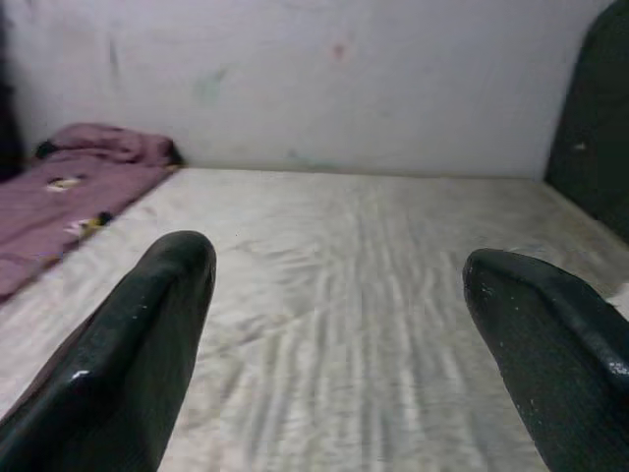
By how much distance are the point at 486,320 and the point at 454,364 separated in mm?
580

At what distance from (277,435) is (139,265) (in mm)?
492

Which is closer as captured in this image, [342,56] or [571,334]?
[571,334]

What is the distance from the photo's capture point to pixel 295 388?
0.568 m

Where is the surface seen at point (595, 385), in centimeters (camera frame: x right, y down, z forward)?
(4.3, 2.3, 6.0)

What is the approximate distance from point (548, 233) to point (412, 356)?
598 millimetres

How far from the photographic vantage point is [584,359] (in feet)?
0.204

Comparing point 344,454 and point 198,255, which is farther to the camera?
point 344,454

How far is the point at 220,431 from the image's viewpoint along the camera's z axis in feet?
1.665

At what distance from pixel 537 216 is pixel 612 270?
0.262 m

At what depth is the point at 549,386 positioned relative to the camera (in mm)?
71

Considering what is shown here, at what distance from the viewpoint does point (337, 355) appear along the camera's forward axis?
2.051 feet

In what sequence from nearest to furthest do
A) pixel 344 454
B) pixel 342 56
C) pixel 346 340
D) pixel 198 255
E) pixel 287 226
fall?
pixel 198 255 < pixel 344 454 < pixel 346 340 < pixel 287 226 < pixel 342 56

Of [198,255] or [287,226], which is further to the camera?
[287,226]

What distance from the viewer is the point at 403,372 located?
59.8 cm

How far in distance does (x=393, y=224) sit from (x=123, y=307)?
3.239 ft

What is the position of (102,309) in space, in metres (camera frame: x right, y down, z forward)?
(-0.036, 0.013, 0.068)

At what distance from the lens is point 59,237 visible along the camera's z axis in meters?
0.905

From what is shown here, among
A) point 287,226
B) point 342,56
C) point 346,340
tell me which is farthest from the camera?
point 342,56

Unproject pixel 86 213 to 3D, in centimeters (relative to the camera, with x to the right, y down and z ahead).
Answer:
(-57.4, -4.8, 99.9)

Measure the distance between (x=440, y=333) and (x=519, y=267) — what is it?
636 mm

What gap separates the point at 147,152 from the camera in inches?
50.60

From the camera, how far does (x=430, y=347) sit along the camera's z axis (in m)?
0.645
